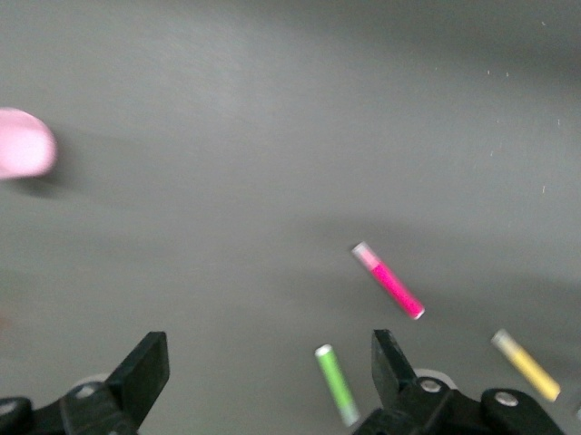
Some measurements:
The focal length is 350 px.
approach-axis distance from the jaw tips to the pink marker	11.9 in.
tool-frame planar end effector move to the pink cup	Left: 12.0 in, then up: 4.7 in.
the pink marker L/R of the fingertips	Right.
